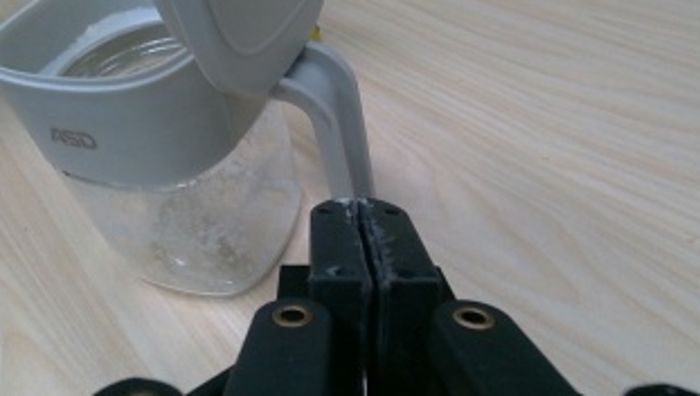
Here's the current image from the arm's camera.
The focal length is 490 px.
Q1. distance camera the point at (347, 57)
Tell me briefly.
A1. The depth of the point at (347, 57) is 306 millimeters.

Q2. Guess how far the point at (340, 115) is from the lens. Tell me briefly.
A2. The camera sees the point at (340, 115) at a depth of 145 millimeters.

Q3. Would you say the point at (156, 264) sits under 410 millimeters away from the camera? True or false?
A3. True

